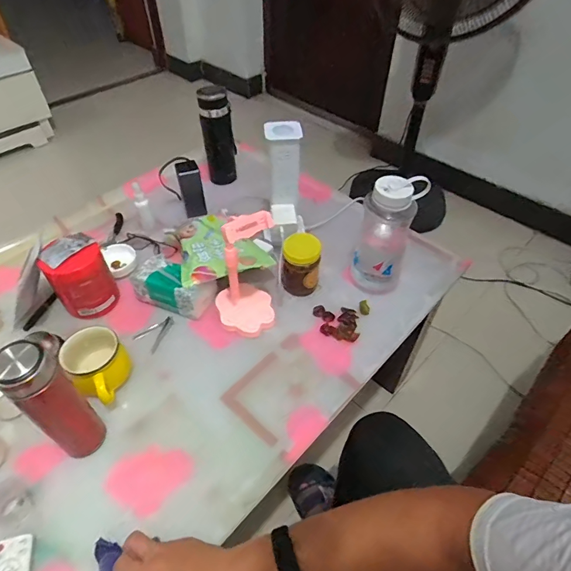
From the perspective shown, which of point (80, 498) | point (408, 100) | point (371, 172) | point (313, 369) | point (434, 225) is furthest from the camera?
point (371, 172)

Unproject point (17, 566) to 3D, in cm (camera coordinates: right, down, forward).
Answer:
(-33.6, 35.2, 50.9)

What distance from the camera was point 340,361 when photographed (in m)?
0.758

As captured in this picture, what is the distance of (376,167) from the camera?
98.24 inches

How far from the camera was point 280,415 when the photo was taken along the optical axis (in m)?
0.670

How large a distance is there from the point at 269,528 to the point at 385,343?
1.799ft

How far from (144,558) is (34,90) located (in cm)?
245.0

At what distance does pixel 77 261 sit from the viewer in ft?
2.320

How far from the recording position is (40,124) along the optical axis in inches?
90.61

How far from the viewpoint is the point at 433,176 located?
262.0 cm

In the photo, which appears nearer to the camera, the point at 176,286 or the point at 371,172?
the point at 176,286

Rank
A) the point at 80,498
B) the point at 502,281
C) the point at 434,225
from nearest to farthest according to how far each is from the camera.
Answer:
the point at 80,498, the point at 502,281, the point at 434,225

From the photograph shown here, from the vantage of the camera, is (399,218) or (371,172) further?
(371,172)

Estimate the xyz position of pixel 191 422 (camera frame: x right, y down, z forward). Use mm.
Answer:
(-152, 222, 657)

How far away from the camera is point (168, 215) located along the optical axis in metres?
1.030

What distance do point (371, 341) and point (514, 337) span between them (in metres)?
1.163

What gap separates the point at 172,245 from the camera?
35.74 inches

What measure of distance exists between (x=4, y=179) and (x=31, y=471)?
2.325m

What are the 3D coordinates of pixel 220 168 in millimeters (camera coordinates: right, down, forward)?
(-172, -313, 1081)

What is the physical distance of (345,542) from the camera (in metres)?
0.439

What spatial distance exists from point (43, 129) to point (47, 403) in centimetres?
236.1

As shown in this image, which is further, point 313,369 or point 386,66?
point 386,66

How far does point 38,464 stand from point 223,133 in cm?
81.0
